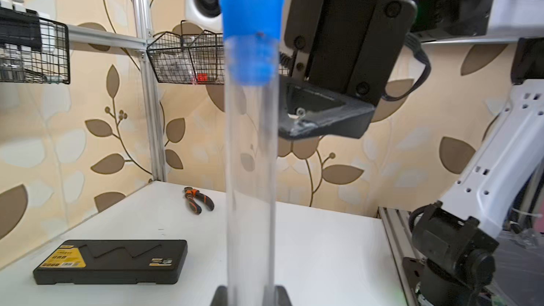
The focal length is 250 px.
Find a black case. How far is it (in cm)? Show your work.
Position in the image: (111, 262)
Opposite edges: (41, 262), (184, 262)
Span in pixels = 184 − 41 = 143 px
Real span ≈ 24.8 cm
Distance from the camera = focal length × real span ÷ span in pixels = 250 × 24.8 ÷ 143 = 43.4 cm
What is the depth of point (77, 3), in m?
0.577
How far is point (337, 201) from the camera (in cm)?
73.0
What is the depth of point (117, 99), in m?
0.713
